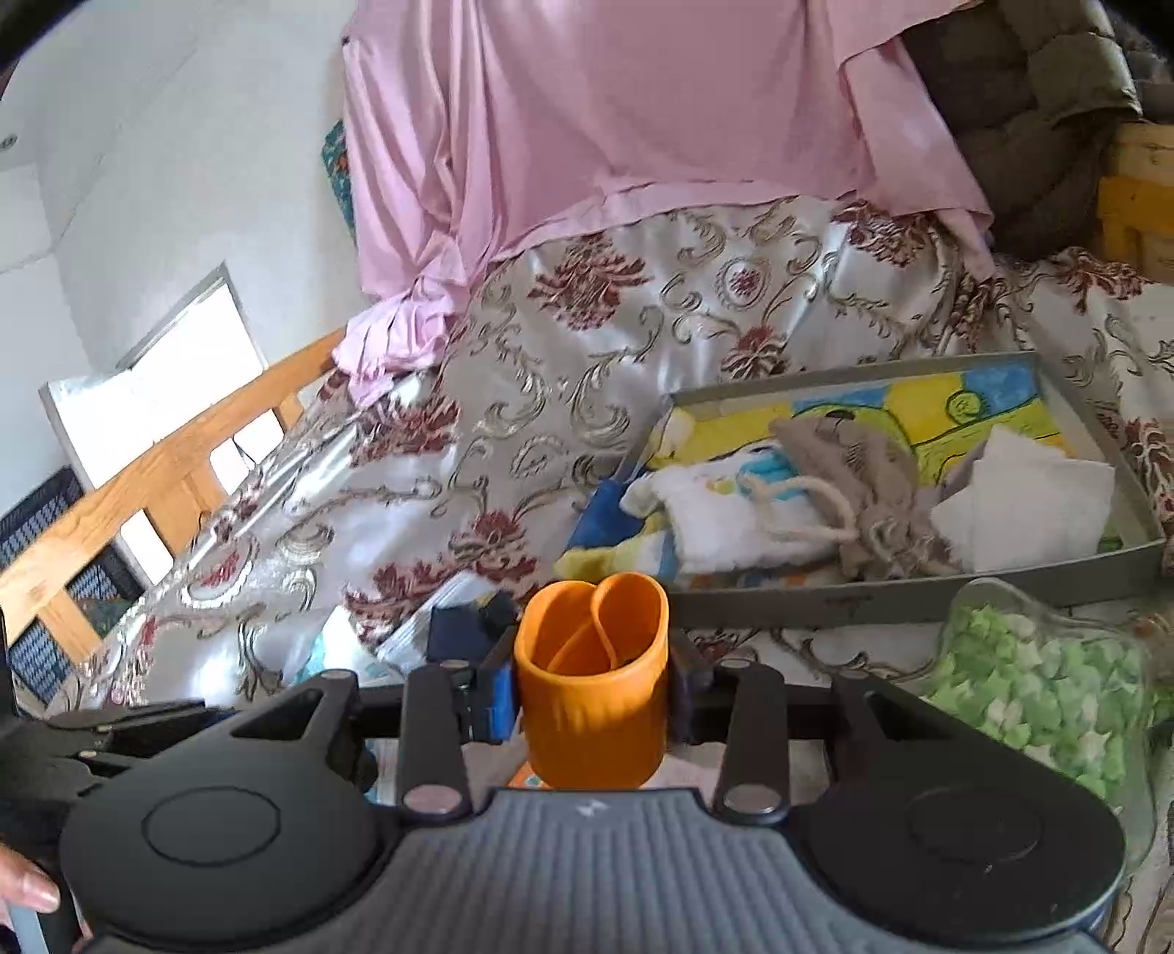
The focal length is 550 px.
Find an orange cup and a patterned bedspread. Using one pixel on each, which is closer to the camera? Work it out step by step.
Orange cup: at (588, 647), depth ≈ 12.5 cm
Patterned bedspread: at (475, 468), depth ≈ 52.5 cm
Compare the depths: 12.5 < 52.5
Answer: orange cup
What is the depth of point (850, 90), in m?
0.497
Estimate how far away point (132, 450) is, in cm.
154.7
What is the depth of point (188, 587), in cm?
33.7
